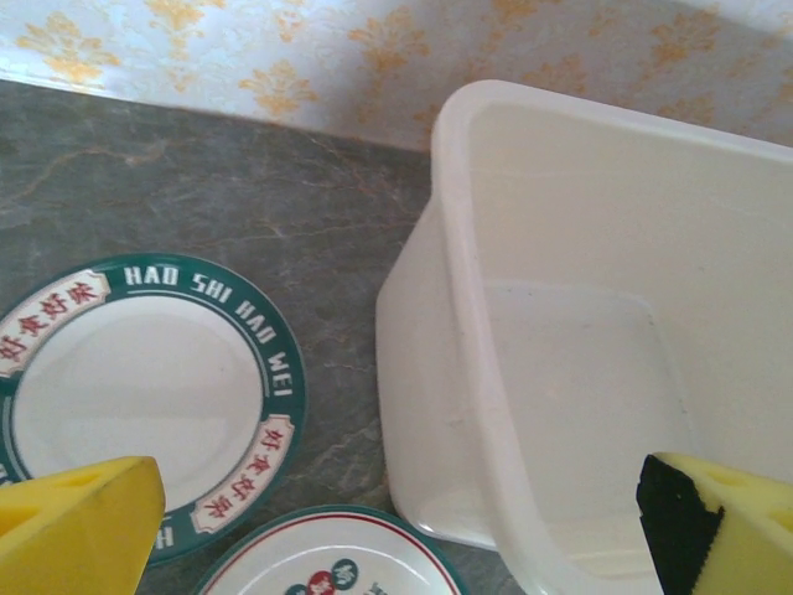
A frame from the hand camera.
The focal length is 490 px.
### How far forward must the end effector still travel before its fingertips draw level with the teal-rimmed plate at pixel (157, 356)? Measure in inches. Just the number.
7.2

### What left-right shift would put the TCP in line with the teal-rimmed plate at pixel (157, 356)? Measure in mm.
left 148

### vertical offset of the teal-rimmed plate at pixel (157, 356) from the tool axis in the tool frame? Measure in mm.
down 91

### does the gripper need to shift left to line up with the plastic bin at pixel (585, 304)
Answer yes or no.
no

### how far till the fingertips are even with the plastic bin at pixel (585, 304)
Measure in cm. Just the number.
32.1

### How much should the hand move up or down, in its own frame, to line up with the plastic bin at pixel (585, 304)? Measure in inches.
down 4.8

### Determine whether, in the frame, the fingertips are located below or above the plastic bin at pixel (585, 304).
below

